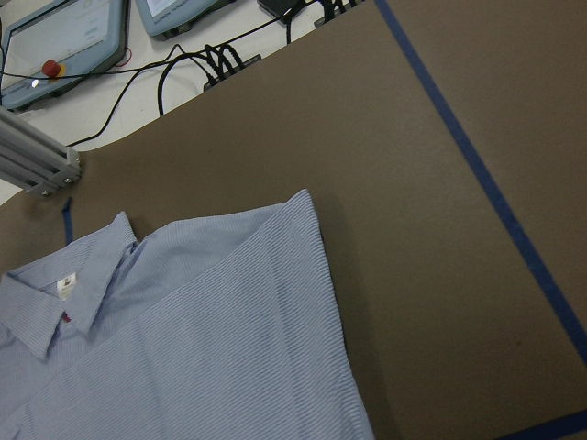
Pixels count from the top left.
[request] Depth of pixel [280, 89] from the viewer, in inches? Just the number.
[reply] 17.1
[request] Tell me how far into the scene pixel [496, 209] sits, measured from the camera. (in inches) Just the number.
[reply] 12.3
[request] How far is pixel [263, 360] from where the picture was taken, in inches? Just the number.
[reply] 13.0
[request] I need the actual distance from pixel [263, 360] to pixel [496, 209], not the on-screen one. (in inches) Just the number.
[reply] 8.3
[request] From the camera, how far is pixel [246, 107], in inches? Just the number.
[reply] 17.4
